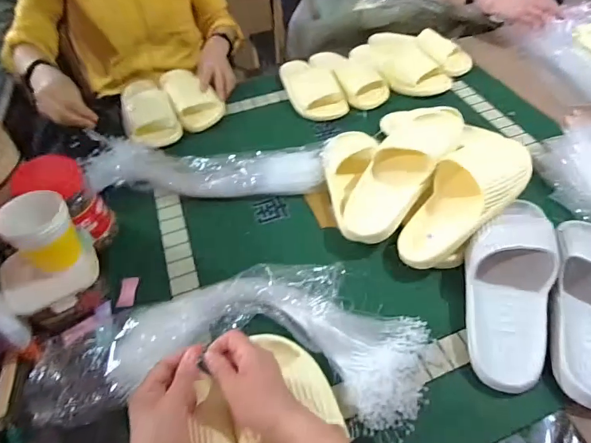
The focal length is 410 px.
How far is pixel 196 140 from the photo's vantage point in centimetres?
85.7

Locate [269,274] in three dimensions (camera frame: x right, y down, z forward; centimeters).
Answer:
(-3.4, 7.0, 55.3)

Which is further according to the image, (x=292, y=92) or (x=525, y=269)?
(x=292, y=92)

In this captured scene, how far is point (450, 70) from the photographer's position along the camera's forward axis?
0.874 m

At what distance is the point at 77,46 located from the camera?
1051 millimetres

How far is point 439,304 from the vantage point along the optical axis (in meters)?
0.541

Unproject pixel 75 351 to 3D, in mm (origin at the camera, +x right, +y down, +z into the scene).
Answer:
(-259, 153, 508)

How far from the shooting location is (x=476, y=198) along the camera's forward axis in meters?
0.529

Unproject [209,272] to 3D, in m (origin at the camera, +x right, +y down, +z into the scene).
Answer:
(-0.125, 0.074, 0.613)

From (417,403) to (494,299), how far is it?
16.3 centimetres

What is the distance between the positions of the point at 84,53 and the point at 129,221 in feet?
2.040

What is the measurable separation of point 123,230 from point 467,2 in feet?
3.383

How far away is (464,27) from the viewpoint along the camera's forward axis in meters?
1.073

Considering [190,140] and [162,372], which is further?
[190,140]

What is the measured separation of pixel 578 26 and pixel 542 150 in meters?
0.522

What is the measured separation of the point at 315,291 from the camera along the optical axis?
516 millimetres

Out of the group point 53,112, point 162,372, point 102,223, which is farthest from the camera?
point 53,112

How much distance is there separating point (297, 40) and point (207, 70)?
0.285 meters

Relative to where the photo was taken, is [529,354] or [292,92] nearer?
[529,354]

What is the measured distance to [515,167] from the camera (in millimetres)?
547

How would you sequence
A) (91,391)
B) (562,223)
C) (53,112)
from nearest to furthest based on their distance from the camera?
(91,391), (562,223), (53,112)

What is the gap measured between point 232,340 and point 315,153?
39.3 centimetres

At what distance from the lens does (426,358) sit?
0.494 metres
